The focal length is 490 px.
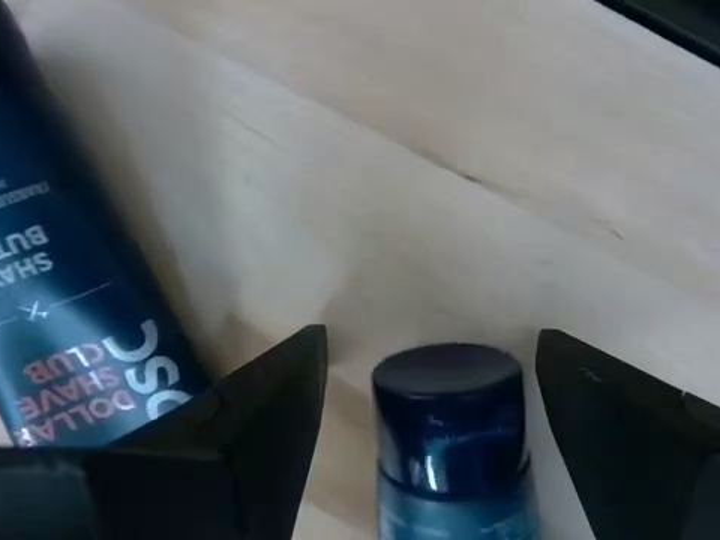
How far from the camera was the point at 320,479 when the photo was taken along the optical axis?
0.357ft

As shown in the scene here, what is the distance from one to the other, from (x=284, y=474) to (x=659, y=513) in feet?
0.178

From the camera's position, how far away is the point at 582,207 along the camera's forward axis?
10.7cm

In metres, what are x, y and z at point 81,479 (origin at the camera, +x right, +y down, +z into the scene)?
(-0.019, 0.015, 0.035)

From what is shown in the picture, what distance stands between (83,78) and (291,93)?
46mm

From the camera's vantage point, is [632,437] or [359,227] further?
[359,227]

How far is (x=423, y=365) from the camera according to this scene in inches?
3.83

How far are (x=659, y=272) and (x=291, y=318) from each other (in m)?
0.084

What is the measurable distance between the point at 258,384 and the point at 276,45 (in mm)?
74

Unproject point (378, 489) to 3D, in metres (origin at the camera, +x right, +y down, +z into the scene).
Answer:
(0.004, 0.043, 0.095)

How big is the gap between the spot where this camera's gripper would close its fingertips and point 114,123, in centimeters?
8.7

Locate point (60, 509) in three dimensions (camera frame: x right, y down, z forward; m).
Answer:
(-0.021, 0.017, 0.036)

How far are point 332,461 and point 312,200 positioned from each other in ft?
0.191

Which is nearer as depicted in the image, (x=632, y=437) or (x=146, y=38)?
(x=632, y=437)

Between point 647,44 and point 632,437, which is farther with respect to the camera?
point 647,44

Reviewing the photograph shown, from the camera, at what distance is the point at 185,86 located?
0.357 ft

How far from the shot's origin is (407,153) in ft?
0.353

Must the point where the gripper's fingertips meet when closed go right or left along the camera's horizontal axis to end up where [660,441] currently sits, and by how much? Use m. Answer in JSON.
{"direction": "right", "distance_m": 0.023}

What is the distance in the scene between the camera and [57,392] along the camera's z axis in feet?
0.327

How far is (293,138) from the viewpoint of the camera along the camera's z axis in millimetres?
108

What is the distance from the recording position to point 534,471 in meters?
0.109

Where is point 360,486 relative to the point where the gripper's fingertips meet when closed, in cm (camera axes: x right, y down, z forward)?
(-1.6, 2.9, 0.0)

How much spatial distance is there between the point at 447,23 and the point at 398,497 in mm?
99

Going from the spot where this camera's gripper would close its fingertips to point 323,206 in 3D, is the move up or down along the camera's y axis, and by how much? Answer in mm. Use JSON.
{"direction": "up", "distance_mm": 34}

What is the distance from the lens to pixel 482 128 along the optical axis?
10.7cm
